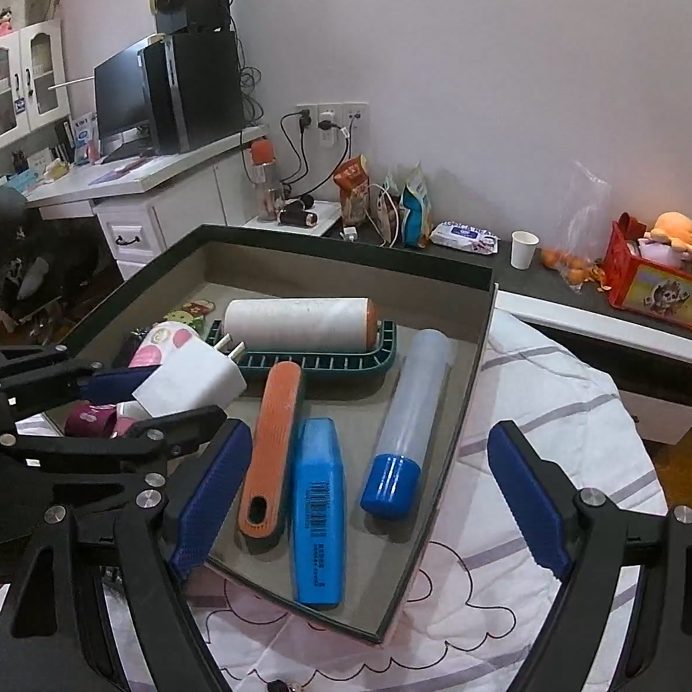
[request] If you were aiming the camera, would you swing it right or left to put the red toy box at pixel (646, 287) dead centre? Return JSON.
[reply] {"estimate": "right"}
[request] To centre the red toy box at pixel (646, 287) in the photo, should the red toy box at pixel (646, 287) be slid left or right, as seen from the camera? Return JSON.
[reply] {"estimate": "left"}
